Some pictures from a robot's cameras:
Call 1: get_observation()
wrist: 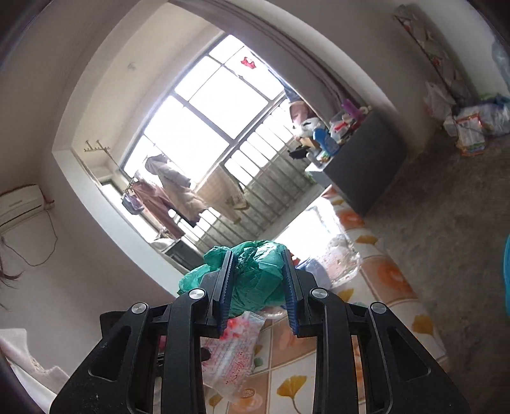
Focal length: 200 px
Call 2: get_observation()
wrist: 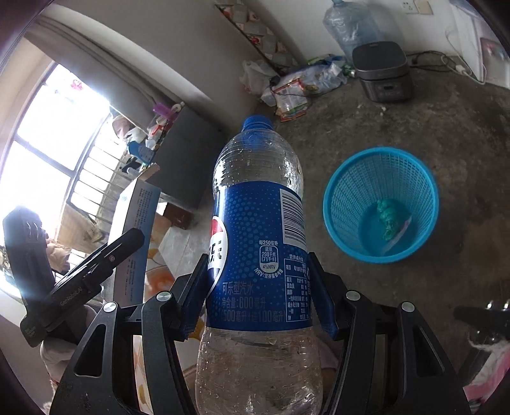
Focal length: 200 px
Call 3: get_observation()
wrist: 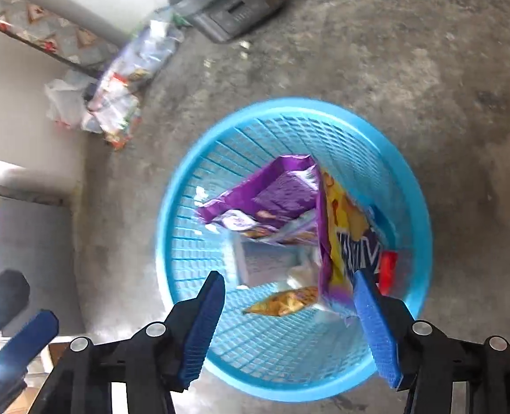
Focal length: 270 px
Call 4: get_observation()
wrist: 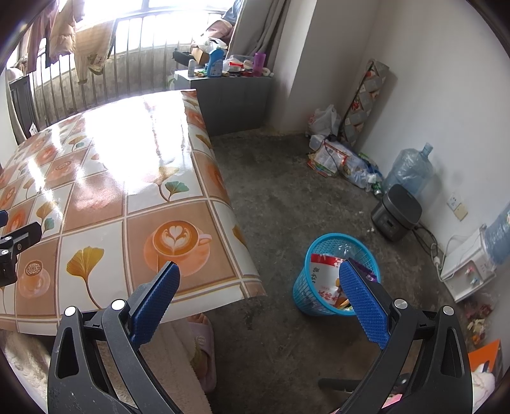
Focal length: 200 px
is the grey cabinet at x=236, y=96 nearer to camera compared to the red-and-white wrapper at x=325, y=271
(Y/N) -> N.
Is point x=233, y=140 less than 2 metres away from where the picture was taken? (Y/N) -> Y.
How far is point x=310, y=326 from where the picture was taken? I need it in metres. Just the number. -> 0.6
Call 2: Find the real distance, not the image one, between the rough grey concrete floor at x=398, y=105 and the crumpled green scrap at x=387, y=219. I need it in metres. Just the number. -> 0.5
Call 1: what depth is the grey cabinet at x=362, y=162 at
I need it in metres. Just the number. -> 1.0
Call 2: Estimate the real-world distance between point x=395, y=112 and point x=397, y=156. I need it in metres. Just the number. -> 0.4
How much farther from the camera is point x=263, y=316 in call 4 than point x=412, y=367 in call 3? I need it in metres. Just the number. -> 0.5
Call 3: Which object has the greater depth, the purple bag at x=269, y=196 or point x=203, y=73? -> point x=203, y=73
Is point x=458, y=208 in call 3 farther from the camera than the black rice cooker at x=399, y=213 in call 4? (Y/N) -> N.
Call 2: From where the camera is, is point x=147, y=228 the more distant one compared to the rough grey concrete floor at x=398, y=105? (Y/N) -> N.
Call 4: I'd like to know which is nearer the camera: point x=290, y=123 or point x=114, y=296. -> point x=114, y=296
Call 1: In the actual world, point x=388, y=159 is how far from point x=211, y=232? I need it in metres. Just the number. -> 2.4
